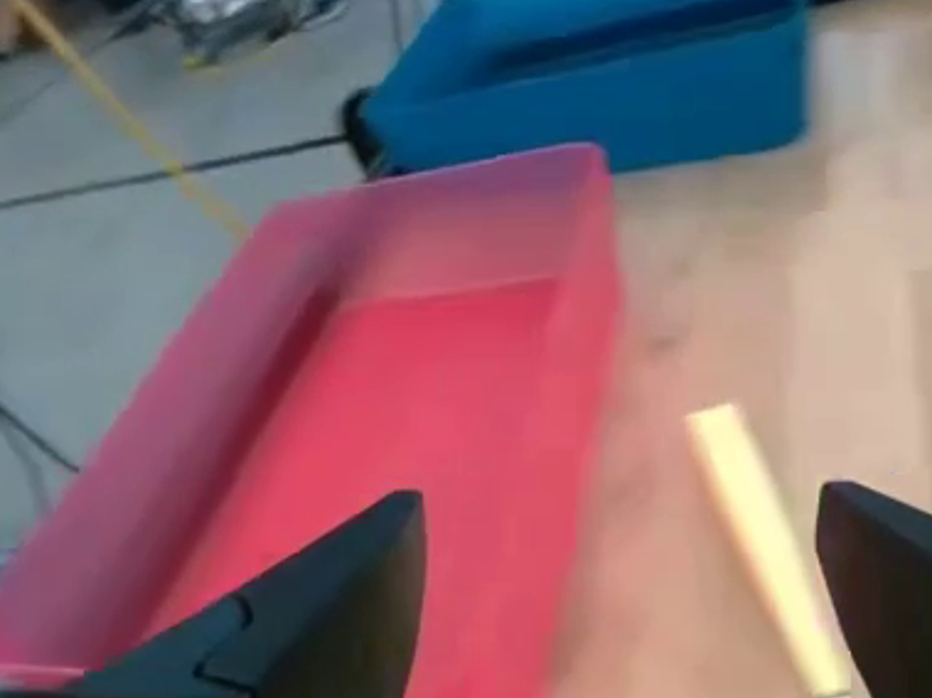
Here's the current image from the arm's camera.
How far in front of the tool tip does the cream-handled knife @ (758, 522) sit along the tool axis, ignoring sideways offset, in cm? 12.9 centimetres
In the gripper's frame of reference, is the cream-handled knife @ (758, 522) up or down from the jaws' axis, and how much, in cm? 7.7 centimetres down
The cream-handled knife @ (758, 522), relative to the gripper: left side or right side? right
